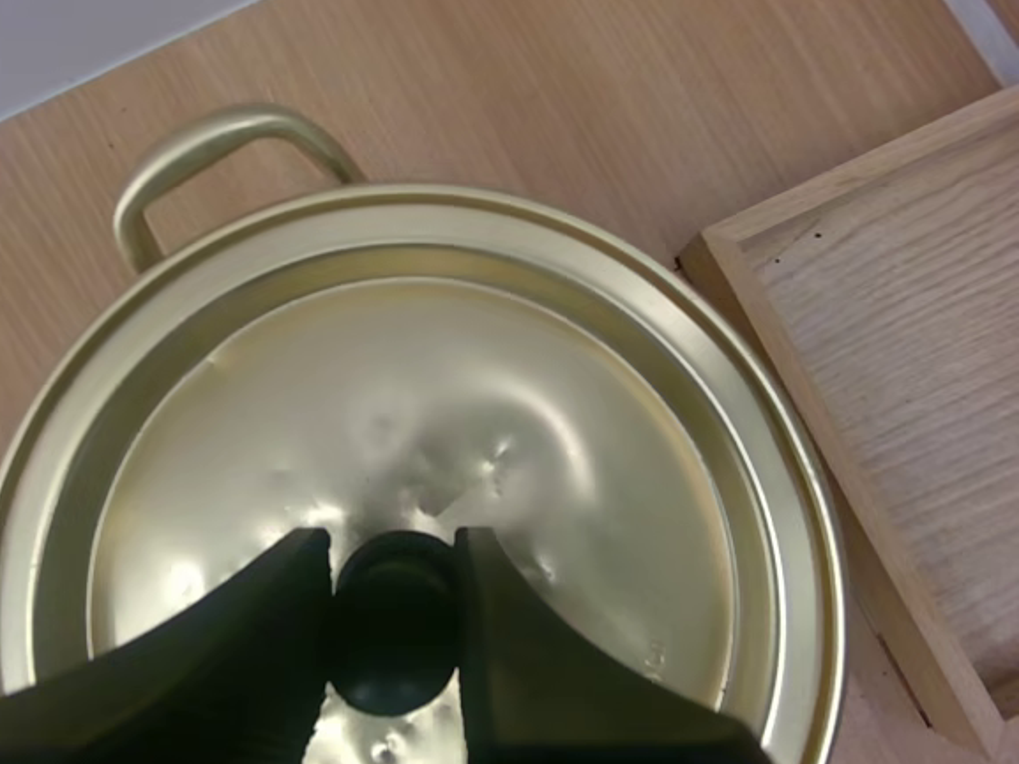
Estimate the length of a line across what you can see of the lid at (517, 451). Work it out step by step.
Actual size ≈ 16.1 cm
Opposite edges: (43, 394), (821, 488)
Size in the image = √((821 − 43)² + (488 − 394)²) = 784 px
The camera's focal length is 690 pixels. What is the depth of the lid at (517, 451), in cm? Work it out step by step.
Distance from the camera = focal length × actual size ÷ size in the image = 690 × 16.1 ÷ 784 = 14.2 cm
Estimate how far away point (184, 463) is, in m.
0.146
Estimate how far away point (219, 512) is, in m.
0.144
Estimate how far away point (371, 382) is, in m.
0.146
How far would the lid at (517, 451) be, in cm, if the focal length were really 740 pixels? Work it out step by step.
Distance from the camera = focal length × actual size ÷ size in the image = 740 × 16.1 ÷ 784 = 15.2 cm
